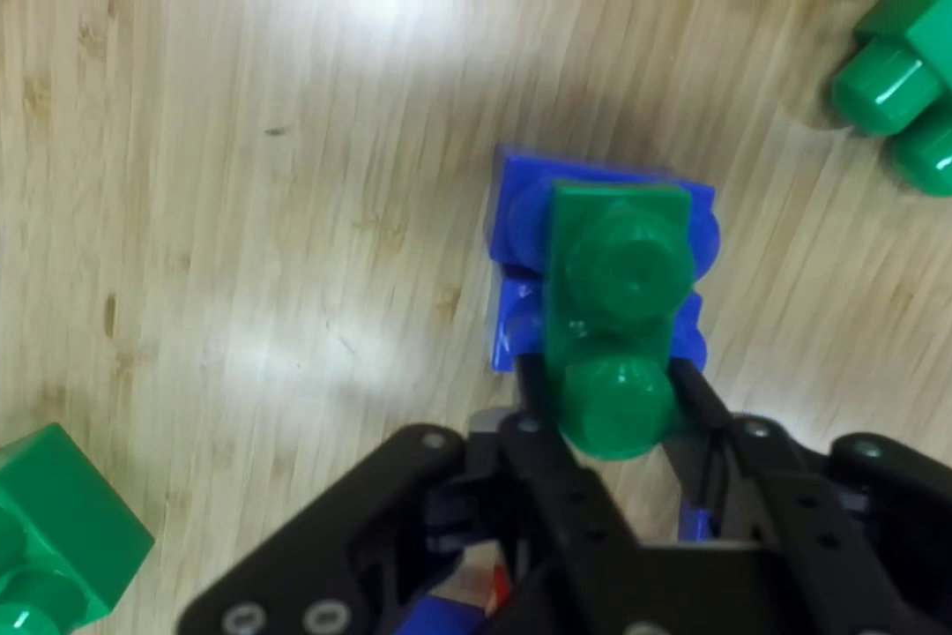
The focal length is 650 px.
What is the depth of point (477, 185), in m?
0.223
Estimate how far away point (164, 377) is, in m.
0.240
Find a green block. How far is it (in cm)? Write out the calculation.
Position in the image: (621, 318)
Edge pixels: (613, 459), (623, 185)
Span in pixels = sqrt((623 - 613)^2 + (459 - 185)^2) = 274 px
True span: about 6.3 cm
Depth = focal length * true span / span in pixels = 650 * 6.3 / 274 = 14.9 cm
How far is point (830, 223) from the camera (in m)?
0.234
